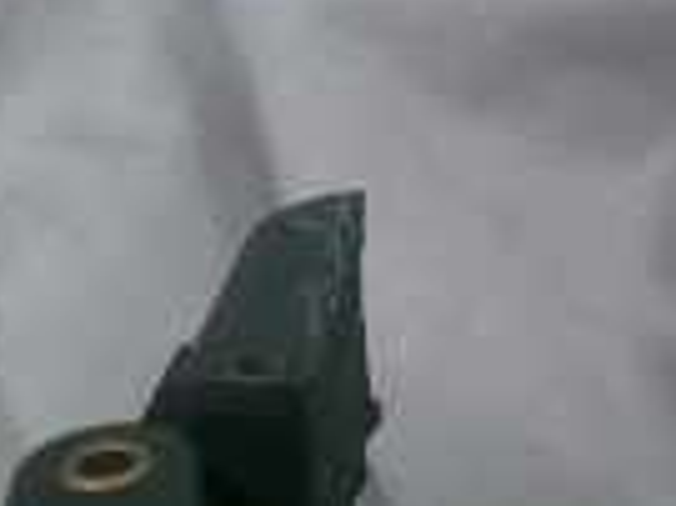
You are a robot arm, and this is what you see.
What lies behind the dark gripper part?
A pale grey cloth
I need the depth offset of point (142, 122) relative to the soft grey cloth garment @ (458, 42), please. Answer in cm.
2.8
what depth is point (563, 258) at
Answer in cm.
16.3
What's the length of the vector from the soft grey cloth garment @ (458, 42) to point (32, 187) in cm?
8.0
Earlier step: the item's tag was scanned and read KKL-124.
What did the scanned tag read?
KKL-124
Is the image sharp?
No, it is blurry and low in resolution.
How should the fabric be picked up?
Pinch a raised fold gently
